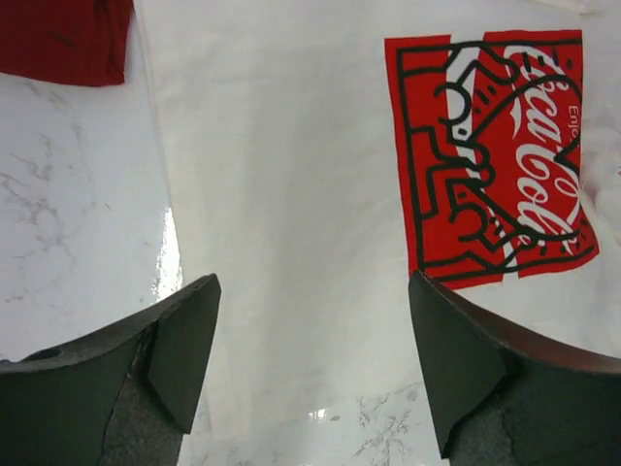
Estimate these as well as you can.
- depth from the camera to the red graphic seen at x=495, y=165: 41 cm
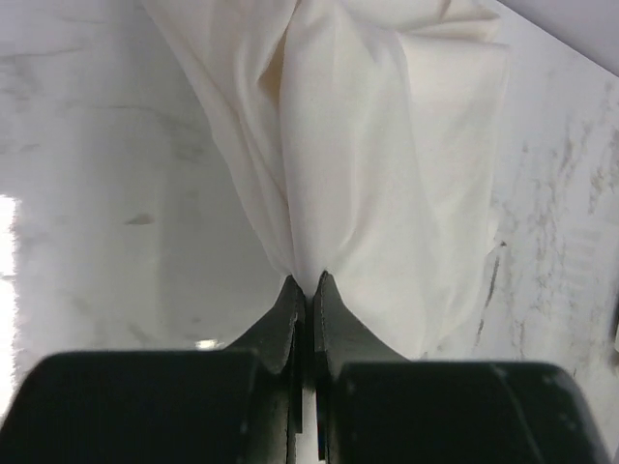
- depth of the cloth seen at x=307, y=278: 13 cm
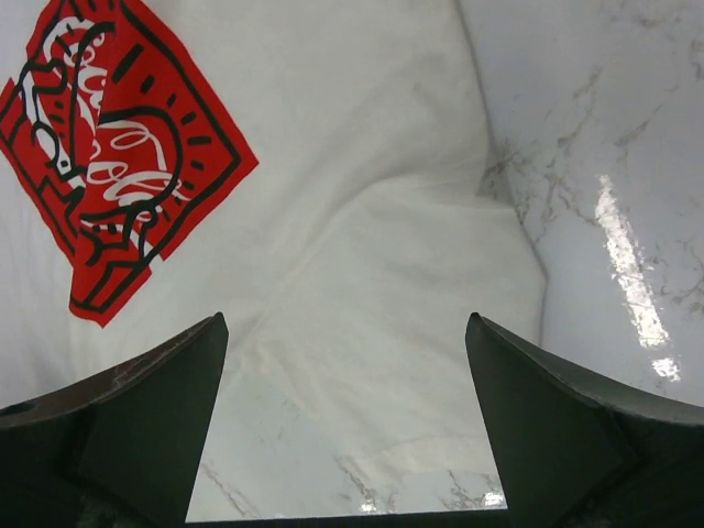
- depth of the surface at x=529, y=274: 25 cm
